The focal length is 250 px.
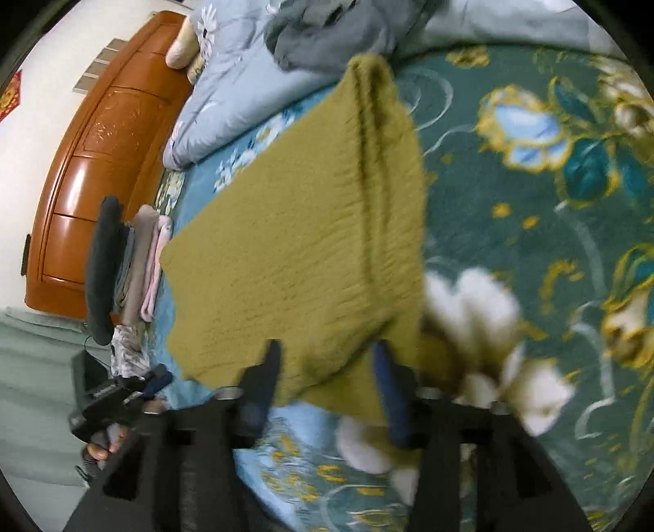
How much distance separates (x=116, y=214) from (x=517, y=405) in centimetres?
75.2

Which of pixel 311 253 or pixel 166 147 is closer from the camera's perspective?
pixel 311 253

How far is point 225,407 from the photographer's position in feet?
0.235

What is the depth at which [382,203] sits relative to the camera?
0.513ft

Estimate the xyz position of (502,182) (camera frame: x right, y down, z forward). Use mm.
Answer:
(112, -62, 123)

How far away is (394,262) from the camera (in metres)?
0.148

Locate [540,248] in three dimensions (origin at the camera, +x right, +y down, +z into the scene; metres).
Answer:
(0.122, -0.018, 0.104)

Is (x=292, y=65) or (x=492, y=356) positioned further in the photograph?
(x=292, y=65)

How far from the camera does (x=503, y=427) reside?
5.6 centimetres

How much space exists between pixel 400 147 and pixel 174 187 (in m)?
0.787

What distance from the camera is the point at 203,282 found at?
30.4cm

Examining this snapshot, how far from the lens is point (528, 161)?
0.360 feet

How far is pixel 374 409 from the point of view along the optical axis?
0.470 ft

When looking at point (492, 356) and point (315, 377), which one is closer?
point (492, 356)

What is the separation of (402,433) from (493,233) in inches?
4.85

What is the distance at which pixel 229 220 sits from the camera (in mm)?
281

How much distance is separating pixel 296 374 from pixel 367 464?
0.297 feet

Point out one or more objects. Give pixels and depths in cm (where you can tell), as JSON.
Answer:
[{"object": "grey-blue duvet", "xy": [245, 82], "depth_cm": 34.5}, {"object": "dark grey garment", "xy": [327, 32]}, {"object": "wooden headboard", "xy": [94, 163]}]
